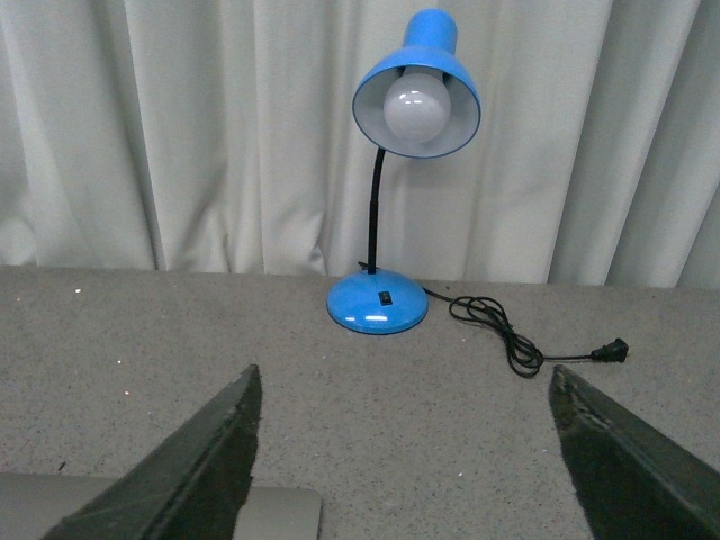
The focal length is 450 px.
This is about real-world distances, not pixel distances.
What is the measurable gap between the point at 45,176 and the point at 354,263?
45.5 centimetres

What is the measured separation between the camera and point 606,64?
1.834ft

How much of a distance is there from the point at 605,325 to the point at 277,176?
18.90 inches

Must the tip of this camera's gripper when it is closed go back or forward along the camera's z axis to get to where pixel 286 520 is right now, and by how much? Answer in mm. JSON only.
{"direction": "forward", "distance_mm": 247}

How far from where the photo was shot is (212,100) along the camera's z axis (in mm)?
596

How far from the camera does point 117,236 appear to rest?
0.675 metres

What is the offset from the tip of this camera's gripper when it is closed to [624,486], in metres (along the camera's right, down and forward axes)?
(0.039, 0.015, -0.022)

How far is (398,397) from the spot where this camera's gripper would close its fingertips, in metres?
0.391

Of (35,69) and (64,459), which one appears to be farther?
(35,69)

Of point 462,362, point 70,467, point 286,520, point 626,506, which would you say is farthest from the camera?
point 462,362

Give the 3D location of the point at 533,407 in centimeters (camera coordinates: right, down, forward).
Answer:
(17.9, 13.7, 46.3)

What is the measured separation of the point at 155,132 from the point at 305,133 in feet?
0.651

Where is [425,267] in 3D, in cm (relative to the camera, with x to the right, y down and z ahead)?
(9.8, -1.3, 67.9)

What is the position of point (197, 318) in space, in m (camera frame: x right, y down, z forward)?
(-0.217, 0.058, 0.593)

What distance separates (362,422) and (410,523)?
0.110m

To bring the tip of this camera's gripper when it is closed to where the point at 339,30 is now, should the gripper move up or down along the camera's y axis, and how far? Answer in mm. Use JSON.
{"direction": "up", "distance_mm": 320}

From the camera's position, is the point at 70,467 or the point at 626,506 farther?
the point at 70,467

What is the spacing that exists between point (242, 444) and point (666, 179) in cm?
72.3

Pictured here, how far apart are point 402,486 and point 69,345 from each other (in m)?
0.434

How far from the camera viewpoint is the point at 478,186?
2.073ft

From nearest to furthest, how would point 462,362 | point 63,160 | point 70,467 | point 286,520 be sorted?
point 286,520 → point 70,467 → point 462,362 → point 63,160

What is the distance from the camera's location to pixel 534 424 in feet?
1.457

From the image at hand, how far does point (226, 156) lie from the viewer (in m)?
0.642

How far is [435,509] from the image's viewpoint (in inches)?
14.47

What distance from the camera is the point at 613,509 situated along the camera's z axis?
0.266ft

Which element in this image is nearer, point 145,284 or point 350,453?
point 350,453

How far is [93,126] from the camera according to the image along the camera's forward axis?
59.2 centimetres
